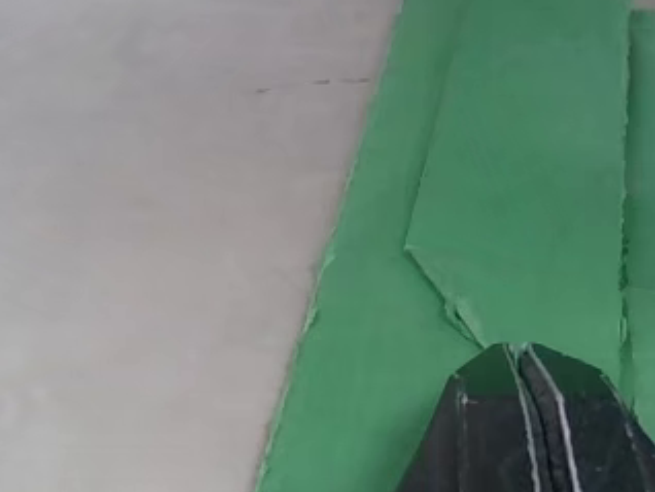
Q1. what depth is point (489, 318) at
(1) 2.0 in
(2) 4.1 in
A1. (2) 4.1 in

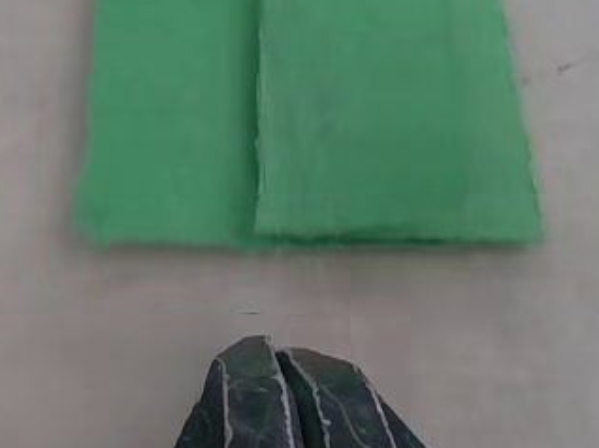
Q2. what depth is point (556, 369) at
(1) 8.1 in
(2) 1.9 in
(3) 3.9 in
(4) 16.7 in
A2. (3) 3.9 in

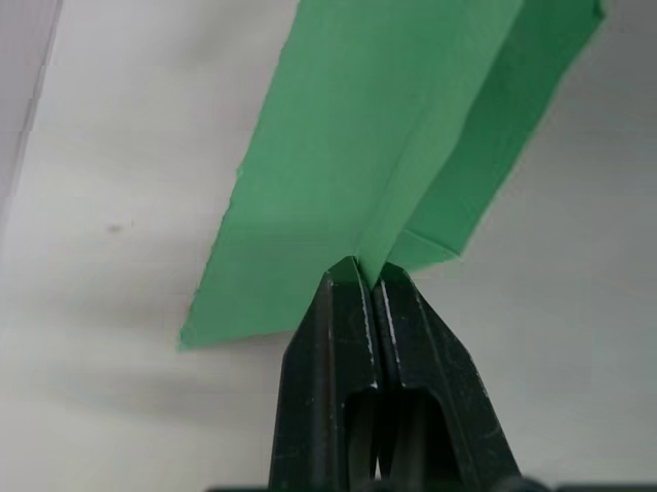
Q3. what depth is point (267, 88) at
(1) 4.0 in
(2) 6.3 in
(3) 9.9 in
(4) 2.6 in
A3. (2) 6.3 in

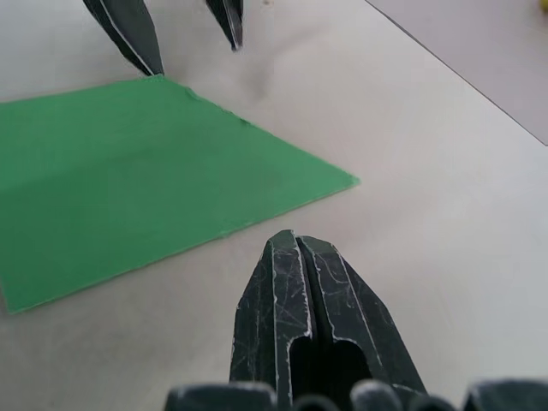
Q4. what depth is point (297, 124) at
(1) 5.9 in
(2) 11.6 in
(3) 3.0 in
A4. (1) 5.9 in

